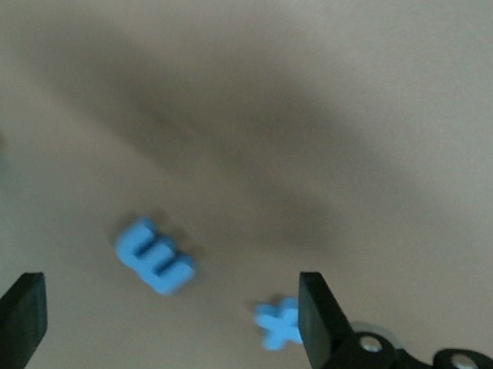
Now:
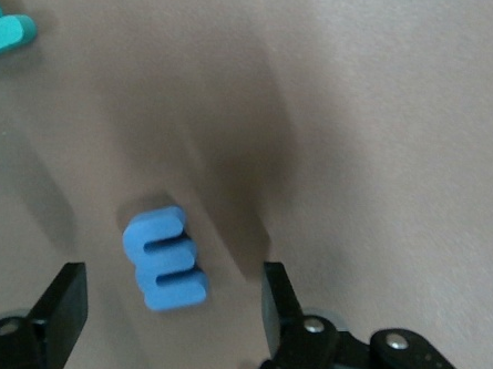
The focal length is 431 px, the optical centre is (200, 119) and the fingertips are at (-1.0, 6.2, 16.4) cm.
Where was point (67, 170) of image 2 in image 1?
[56, 216]
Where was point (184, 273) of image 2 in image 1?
[171, 260]
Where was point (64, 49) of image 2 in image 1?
[19, 151]
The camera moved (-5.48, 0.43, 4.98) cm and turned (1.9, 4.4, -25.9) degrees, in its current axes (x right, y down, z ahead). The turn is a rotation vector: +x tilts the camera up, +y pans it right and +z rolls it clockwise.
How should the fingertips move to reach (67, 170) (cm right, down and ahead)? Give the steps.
Match in image 1: (56, 216)
Lens distortion: small
Corrected for the turn = (56, 216) rotated by (-1.9, -4.4, 25.9) degrees = (-14, 151)
Shift in x = -14 - 67 = -81 px
Pixels from centre = -14 - 200 = -214 px
Depth = (focal length * move right - pixels from centre * move ahead) / shift = (431 * (-5.48) - (-214) * 4.98) / (-81) = (-2361.88 - (-1065.72)) / (-81) = -1296.16 / (-81) = 16.0 cm
Right of the camera = (x - centre x) * depth / focal length = (67 - 200) * 16.0 / 431 = -4.9 cm
Down from the camera = (y - centre y) * depth / focal length = (170 - 119) * 16.0 / 431 = 1.9 cm
From the fingertips = (right, down, depth) - fingertips = (-4.9, 1.9, 16.0) - (-1.0, 6.2, 16.4) = (-3.9, -4.3, -0.4) cm
If I closed now, would that point be between the fingertips? no
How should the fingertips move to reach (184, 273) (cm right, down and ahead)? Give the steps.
Match in image 1: (171, 260)
Lens distortion: small
Corrected for the turn = (171, 260) rotated by (-1.9, -4.4, 25.9) degrees = (75, 242)
Shift in x = 75 - 184 = -109 px
Pixels from centre = 75 - 200 = -125 px
Depth = (focal length * move right - pixels from centre * move ahead) / shift = (431 * (-5.48) - (-125) * 4.98) / (-109) = (-2361.88 - (-622.5)) / (-109) = -1739.38 / (-109) = 16.0 cm
Right of the camera = (x - centre x) * depth / focal length = (184 - 200) * 16.0 / 431 = -0.6 cm
Down from the camera = (y - centre y) * depth / focal length = (273 - 119) * 16.0 / 431 = 5.7 cm
From the fingertips = (right, down, depth) - fingertips = (-0.6, 5.7, 16.0) - (-1.0, 6.2, 16.4) = (0.4, -0.5, -0.4) cm
If I closed now, would that point be between the fingertips? yes
